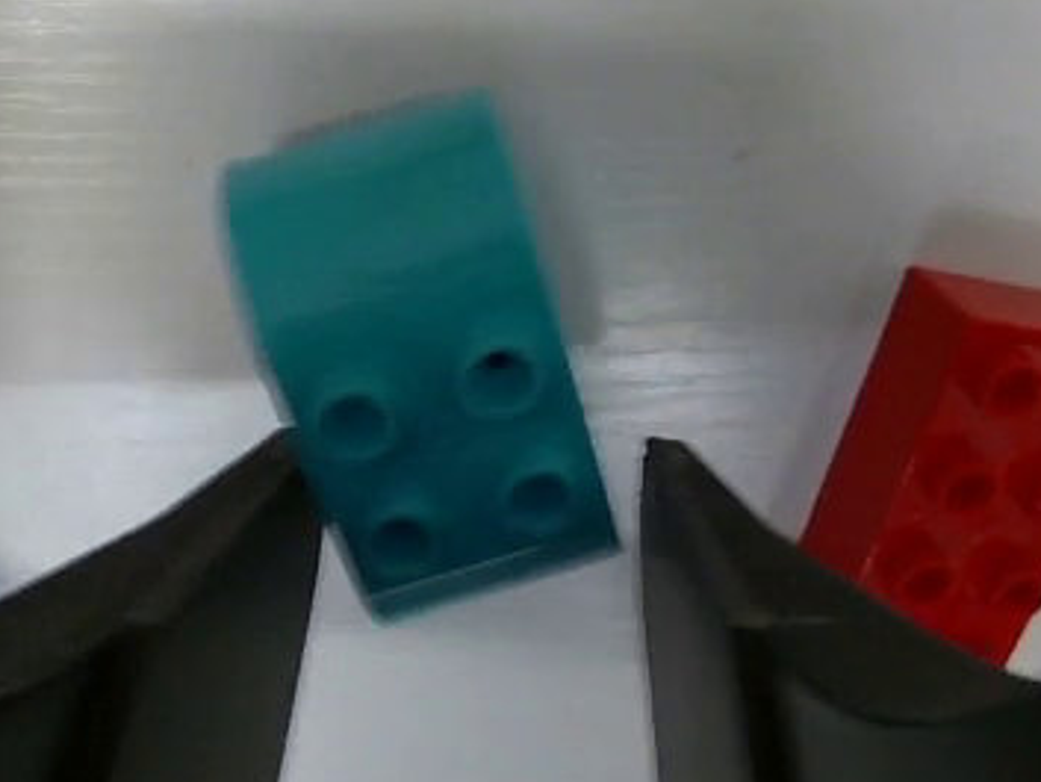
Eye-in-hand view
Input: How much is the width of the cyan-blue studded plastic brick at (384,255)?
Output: ~3.0 cm
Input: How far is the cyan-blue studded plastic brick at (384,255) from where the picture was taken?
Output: ~12.1 cm
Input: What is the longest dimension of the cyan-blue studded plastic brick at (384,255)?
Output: ~5.6 cm
